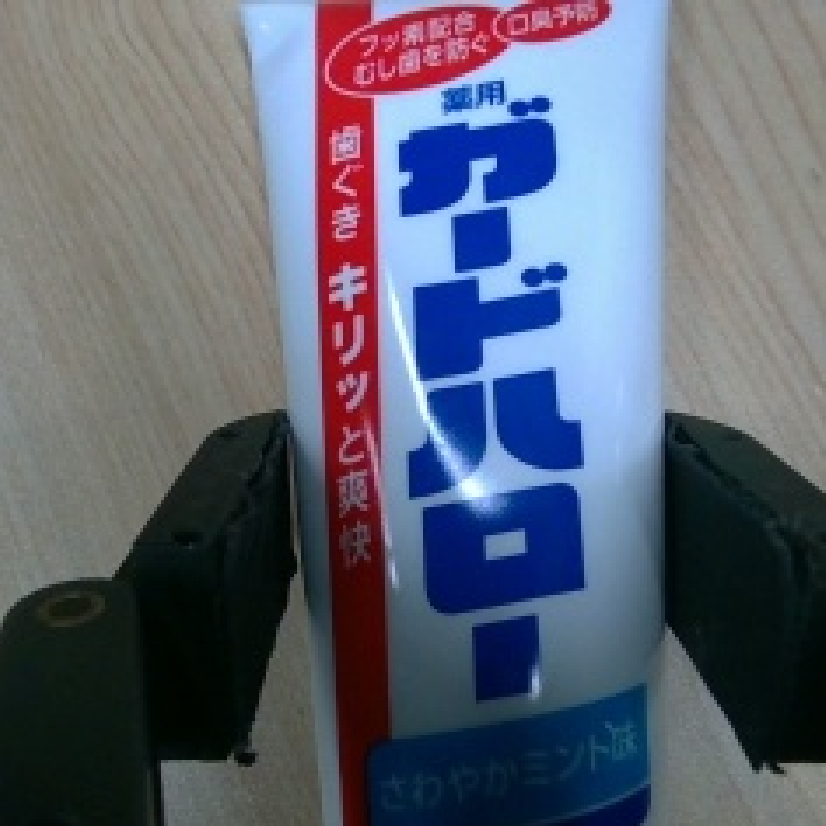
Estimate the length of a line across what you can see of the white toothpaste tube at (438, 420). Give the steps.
True span ~ 4.0 cm
Endpoints: (292, 420), (663, 420)
Span in pixels = 663 - 292 = 371 px
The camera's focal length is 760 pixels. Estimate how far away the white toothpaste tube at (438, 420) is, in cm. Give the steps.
Distance = focal length * true span / span in pixels = 760 * 4.0 / 371 = 8.2 cm
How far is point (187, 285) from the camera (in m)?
0.115
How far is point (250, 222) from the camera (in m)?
0.115
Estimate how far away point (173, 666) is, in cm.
6.7
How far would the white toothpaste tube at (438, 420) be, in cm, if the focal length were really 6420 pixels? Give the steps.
Distance = focal length * true span / span in pixels = 6420 * 4.0 / 371 = 69.2 cm
